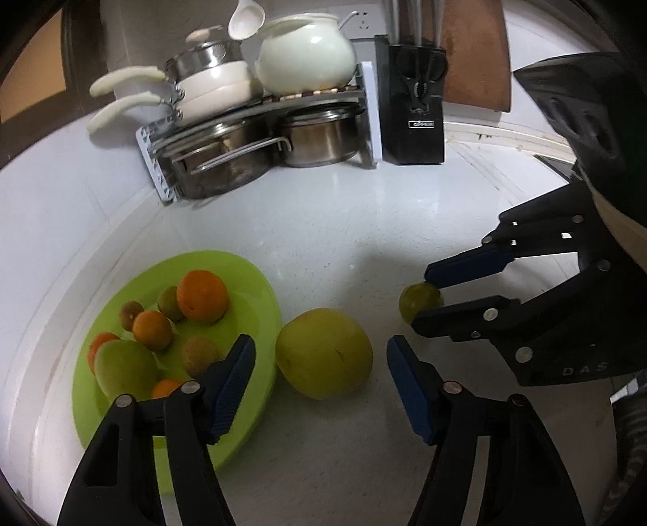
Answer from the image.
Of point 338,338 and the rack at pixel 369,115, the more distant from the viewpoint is the rack at pixel 369,115.
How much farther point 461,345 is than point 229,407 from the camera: 0.063 metres.
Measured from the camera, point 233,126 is 0.313 metres away.
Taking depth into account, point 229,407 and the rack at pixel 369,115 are 0.353 metres apart.
